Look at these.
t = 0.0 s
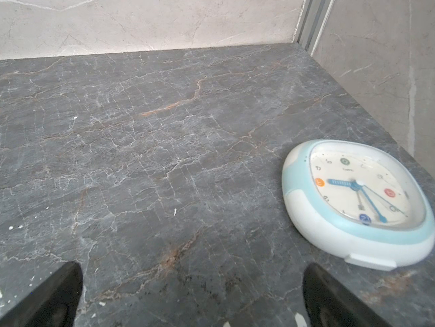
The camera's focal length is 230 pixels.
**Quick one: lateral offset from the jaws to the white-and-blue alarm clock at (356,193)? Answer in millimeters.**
Laterally, the white-and-blue alarm clock at (356,193) lies away from the gripper tips by 128 millimeters right.

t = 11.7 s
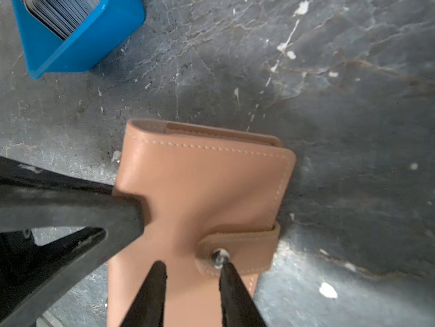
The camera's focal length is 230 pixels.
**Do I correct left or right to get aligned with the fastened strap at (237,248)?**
Compared with the jaws, the fastened strap at (237,248) is off to the right.

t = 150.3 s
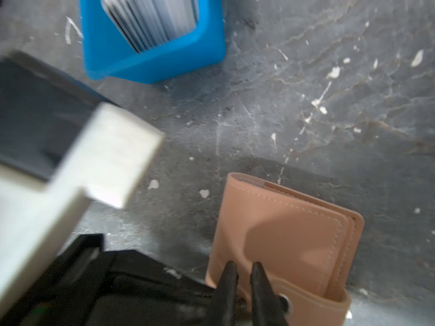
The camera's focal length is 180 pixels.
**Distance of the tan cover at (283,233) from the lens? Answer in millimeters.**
The distance from the camera to the tan cover at (283,233) is 101 millimeters.

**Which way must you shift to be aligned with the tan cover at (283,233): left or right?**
For alignment with the tan cover at (283,233), the direction of travel is right.

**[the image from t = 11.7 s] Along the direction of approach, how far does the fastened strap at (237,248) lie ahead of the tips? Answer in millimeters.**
Along the gripper's pointing direction, the fastened strap at (237,248) lies ahead of the fingertips by 14 millimeters.

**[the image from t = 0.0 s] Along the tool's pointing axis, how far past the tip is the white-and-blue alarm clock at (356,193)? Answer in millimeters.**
Measured along the approach axis, the fingertips are short of the white-and-blue alarm clock at (356,193) by 77 millimeters.

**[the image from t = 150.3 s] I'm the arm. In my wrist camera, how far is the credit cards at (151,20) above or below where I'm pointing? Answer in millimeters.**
Aligning the fingers with the credit cards at (151,20), as seen in the wrist camera, takes a vertical move of 111 millimeters up.

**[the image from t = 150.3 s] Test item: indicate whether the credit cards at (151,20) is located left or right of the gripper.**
To reach the credit cards at (151,20), the hand has to go left.

